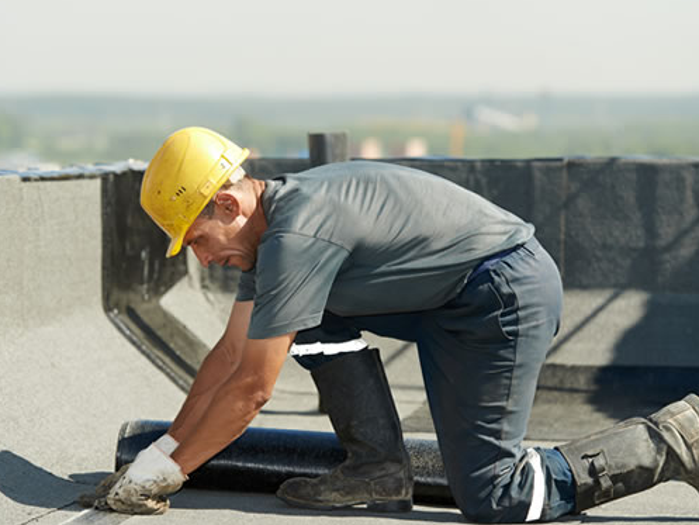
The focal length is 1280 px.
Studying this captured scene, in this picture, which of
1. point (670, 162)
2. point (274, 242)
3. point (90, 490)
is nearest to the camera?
point (274, 242)

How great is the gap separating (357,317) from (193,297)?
3.50 m

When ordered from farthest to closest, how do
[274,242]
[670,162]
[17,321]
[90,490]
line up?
[670,162] > [17,321] > [90,490] > [274,242]

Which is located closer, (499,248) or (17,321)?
(499,248)

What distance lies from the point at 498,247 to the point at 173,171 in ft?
3.73

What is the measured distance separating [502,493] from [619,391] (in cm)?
297

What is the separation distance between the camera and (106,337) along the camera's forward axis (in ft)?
22.7

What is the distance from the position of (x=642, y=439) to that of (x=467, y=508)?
649mm

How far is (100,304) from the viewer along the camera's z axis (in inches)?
280

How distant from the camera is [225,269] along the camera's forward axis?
817cm

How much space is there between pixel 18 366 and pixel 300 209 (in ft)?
7.88

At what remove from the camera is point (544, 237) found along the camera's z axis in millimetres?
7565

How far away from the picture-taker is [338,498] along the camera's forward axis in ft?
15.3

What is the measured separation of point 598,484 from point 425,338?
780mm

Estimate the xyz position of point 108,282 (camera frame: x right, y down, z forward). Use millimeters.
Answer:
(-1367, 112, 7220)

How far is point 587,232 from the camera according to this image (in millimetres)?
7530

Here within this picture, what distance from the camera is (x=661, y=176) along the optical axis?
7455 millimetres

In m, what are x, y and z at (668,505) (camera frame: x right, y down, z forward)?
(1.20, 0.92, 4.85)

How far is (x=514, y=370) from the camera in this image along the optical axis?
441 centimetres

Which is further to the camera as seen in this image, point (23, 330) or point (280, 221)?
point (23, 330)

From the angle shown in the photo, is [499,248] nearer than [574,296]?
Yes

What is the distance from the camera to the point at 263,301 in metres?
4.03

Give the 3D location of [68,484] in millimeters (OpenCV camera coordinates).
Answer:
(-1107, 875, 4984)
